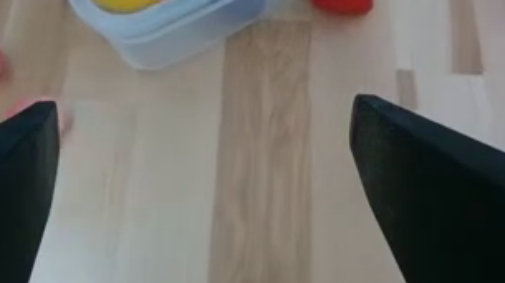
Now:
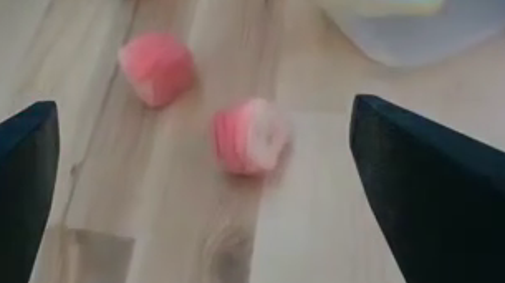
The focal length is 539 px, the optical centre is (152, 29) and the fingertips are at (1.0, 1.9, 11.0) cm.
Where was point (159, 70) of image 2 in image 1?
out of view
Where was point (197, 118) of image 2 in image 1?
[8, 102]
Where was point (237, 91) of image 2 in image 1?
[39, 80]
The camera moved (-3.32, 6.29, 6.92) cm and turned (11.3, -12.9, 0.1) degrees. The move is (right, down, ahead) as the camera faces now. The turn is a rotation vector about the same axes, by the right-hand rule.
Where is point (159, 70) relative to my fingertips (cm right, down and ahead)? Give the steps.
Match in image 1: out of view, so can't triangulate
Depth by eye ~ 22.5 cm
Right of the camera = (x - centre x) * depth / focal length = (159 - 152) * 22.5 / 539 = 0.3 cm
Down from the camera = (y - centre y) * depth / focal length = (70 - 29) * 22.5 / 539 = 1.7 cm
Offset = (right, down, depth) - fingertips = (0.3, 1.7, 22.5) - (1.0, 1.9, 11.0) = (-0.7, -0.2, 11.5) cm
Is that point where the fingertips would close? no
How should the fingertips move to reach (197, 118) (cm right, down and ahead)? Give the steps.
Match in image 1: (8, 102)
Lens distortion: small
With the camera's turn undone = (8, 102) rotated by (-11.3, 12.9, -0.1) degrees = (130, 211)
Shift in y = 211 - 118 = 93 px
Pixels from centre = 211 - 29 = 182 px
Depth = (focal length * move down - pixels from centre * move ahead) / shift = (539 * 6.29 - 182 * 6.92) / 93 = (3390.31 - 1259.44) / 93 = 2130.87 / 93 = 22.9 cm
Right of the camera = (x - centre x) * depth / focal length = (197 - 152) * 22.9 / 539 = 1.9 cm
Down from the camera = (y - centre y) * depth / focal length = (118 - 29) * 22.9 / 539 = 3.8 cm
Offset = (right, down, depth) - fingertips = (1.9, 3.8, 22.9) - (1.0, 1.9, 11.0) = (0.9, 1.9, 11.9) cm
Is that point where the fingertips would close? no
